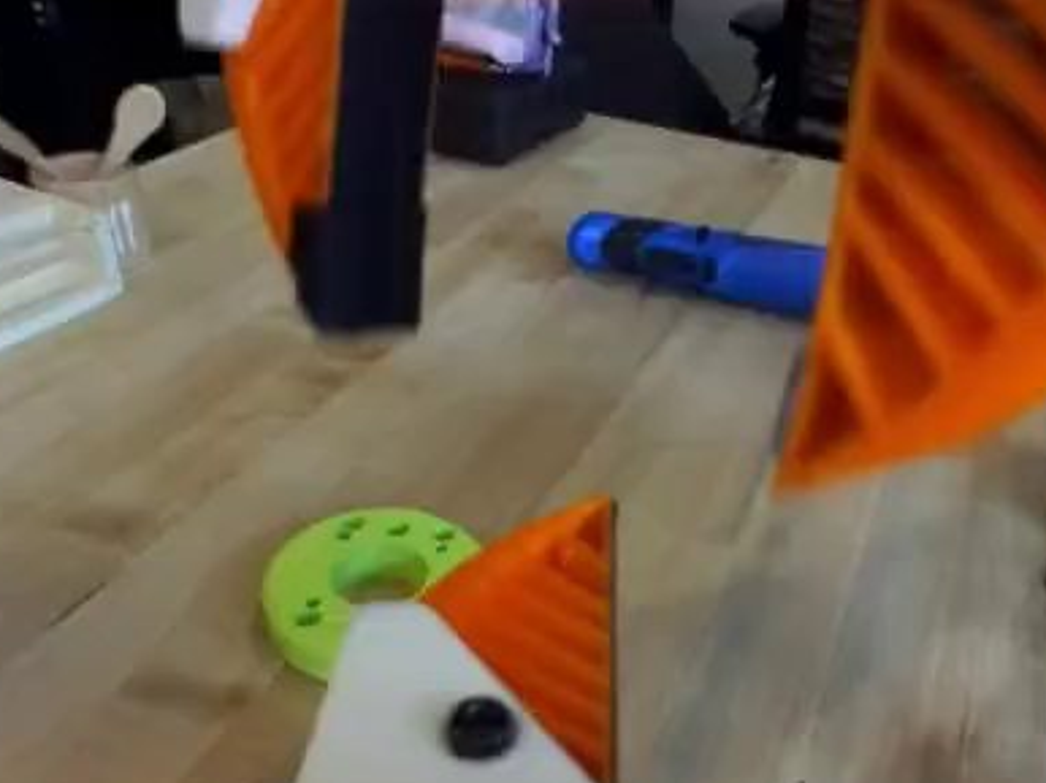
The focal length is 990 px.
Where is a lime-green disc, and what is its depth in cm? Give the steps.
Location: (372, 554)
Opposite edges: (274, 638), (421, 513)
Size in the image = sqrt((421 - 274)^2 + (638 - 513)^2) = 193 px
True size ≈ 8.1 cm
Distance from the camera = focal length * true size / size in the image = 990 * 8.1 / 193 = 41.5 cm
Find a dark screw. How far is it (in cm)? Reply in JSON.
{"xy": [480, 724], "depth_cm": 11.2}
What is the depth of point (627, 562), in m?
0.44
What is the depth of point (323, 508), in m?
0.45
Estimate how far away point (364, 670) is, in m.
0.12
